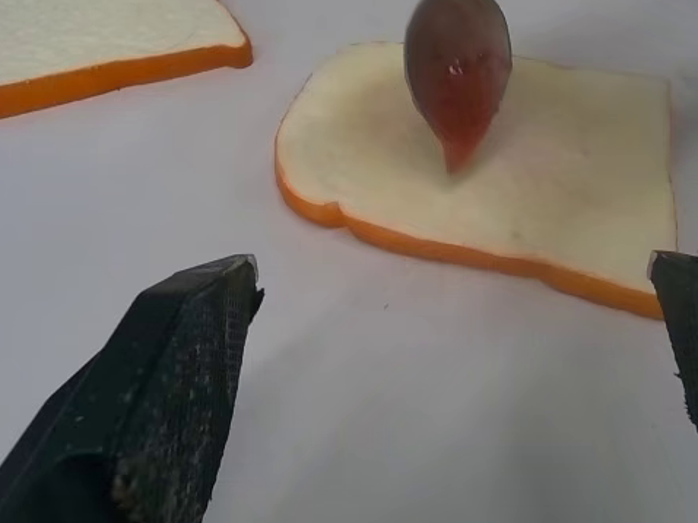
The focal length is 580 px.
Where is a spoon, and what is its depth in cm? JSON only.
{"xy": [459, 57], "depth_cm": 14.4}
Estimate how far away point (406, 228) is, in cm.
17.2
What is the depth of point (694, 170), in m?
0.206
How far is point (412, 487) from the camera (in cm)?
13.0
